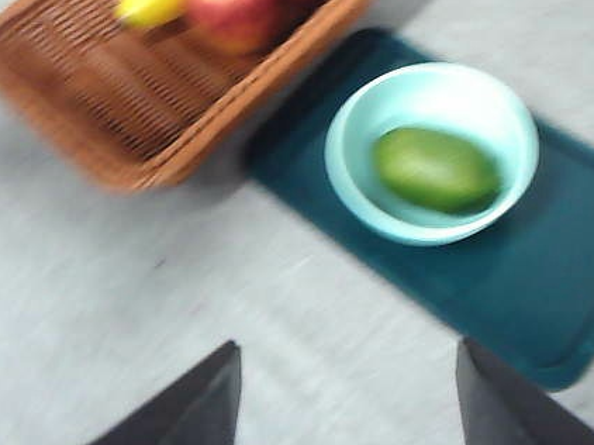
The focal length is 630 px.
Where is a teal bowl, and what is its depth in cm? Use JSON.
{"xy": [437, 96], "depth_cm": 42.2}
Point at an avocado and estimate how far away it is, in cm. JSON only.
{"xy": [434, 168], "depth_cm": 38.6}
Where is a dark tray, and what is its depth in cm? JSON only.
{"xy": [539, 286], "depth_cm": 39.7}
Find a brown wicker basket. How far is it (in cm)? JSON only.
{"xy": [135, 104], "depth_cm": 48.1}
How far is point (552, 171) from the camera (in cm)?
43.0
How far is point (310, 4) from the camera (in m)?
0.468
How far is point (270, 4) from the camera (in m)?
0.450
